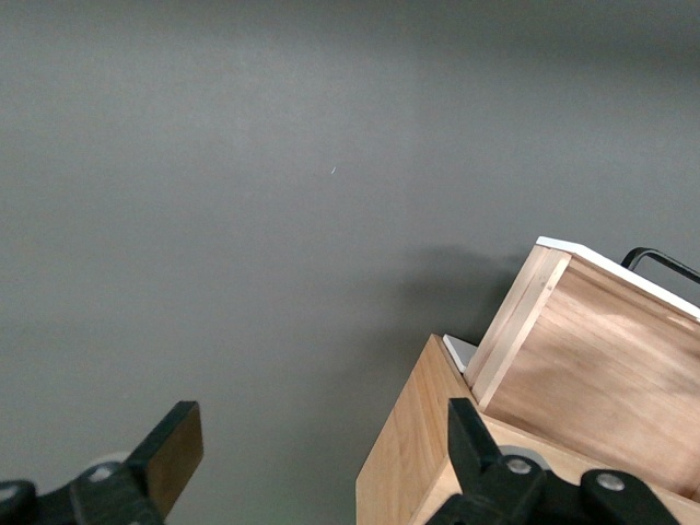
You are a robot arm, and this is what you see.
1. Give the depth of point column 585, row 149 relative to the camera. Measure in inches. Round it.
21 inches.
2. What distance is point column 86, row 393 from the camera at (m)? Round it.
I'd estimate 0.60 meters.
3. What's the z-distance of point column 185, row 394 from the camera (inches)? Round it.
I'd say 24 inches.
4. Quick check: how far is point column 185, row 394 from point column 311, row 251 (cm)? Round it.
That's roughly 28 centimeters.
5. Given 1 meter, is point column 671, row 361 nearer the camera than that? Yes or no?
yes
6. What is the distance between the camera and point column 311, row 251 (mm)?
Roughly 558 millimeters.
